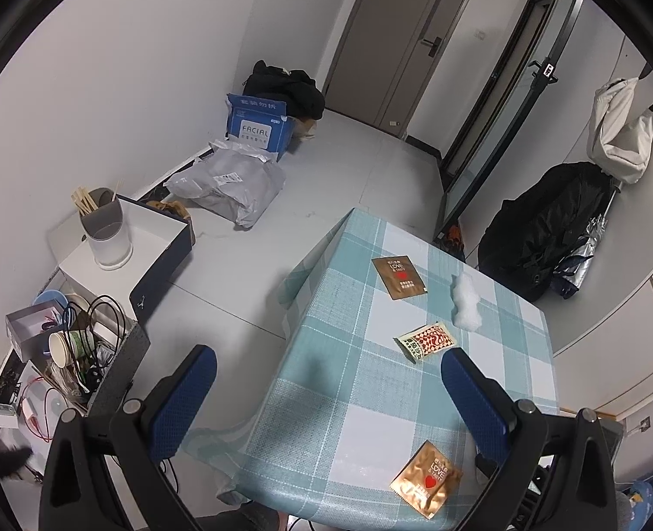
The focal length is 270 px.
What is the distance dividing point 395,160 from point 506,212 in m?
1.259

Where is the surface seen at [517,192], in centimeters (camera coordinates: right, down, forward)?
(72.5, -28.5, 79.8)

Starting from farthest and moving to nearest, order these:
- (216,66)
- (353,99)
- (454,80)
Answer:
(353,99) > (454,80) > (216,66)

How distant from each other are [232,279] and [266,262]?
0.424 feet

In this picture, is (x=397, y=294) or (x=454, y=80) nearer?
(x=397, y=294)

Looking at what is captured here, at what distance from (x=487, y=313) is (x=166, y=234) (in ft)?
2.365

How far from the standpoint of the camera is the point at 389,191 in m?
1.403

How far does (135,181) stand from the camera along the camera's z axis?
0.682 m

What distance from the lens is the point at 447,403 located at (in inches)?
9.46

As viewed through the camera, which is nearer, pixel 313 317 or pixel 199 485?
pixel 313 317

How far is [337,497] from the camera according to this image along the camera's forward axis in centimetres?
15.4

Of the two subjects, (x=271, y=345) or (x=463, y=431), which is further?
(x=271, y=345)

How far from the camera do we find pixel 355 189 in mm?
1298

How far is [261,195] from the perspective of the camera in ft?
2.862

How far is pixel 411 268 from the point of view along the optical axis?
13.87 inches

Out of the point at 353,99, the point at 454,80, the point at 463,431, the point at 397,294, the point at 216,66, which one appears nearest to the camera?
the point at 463,431

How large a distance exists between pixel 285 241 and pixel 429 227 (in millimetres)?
771

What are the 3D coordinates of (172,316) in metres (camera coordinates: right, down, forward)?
(-0.409, 0.132, 0.615)

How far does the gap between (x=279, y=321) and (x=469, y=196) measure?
886 mm

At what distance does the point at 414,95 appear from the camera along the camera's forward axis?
1894 mm

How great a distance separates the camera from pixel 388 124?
2.157m

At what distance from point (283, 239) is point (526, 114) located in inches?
40.95

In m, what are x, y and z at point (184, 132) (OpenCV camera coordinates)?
(-0.532, -0.504, 0.811)
